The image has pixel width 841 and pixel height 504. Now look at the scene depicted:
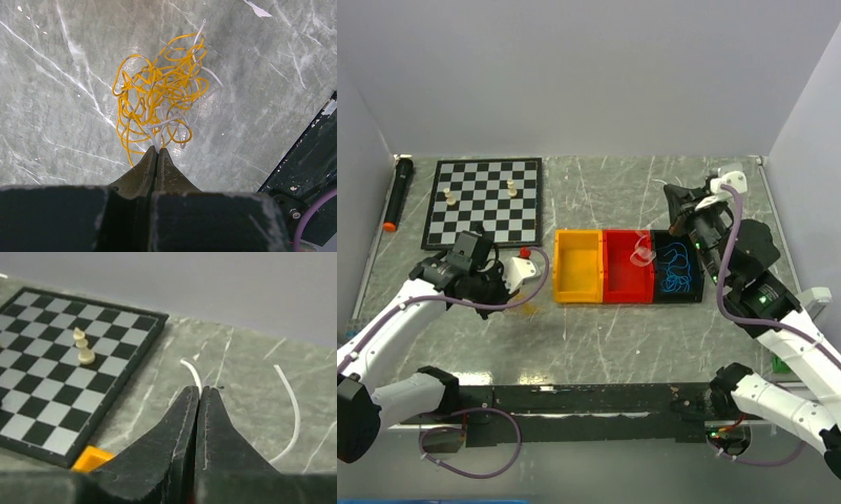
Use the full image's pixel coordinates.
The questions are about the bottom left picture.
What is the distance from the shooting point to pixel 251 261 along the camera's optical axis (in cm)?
64.6

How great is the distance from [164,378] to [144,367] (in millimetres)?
42

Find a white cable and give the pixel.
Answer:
[296,419]

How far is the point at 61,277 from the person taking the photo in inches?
34.46

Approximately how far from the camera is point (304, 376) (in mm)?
649

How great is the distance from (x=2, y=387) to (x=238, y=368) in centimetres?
36.1

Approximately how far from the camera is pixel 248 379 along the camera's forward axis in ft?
2.167

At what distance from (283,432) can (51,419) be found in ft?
1.062

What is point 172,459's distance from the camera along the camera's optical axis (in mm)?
87

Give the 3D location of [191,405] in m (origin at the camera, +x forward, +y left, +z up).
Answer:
(0.125, -0.007, -0.008)

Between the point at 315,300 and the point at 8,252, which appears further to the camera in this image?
the point at 8,252

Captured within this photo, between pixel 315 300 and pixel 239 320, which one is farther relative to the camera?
pixel 239 320

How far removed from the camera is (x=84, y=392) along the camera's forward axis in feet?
2.161

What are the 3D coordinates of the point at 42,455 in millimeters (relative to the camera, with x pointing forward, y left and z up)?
(595, 163, -100)

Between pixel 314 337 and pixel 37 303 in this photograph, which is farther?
pixel 37 303

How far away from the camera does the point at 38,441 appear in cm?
60.9

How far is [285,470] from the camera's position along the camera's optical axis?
1.802 feet

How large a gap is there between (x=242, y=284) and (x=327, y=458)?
0.983ft
